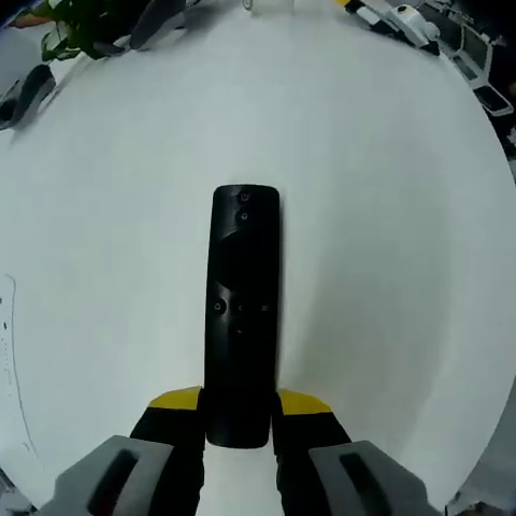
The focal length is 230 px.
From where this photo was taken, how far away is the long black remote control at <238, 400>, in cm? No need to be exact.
I'd say 10cm.
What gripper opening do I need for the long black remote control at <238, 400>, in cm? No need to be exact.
Roughly 3cm.
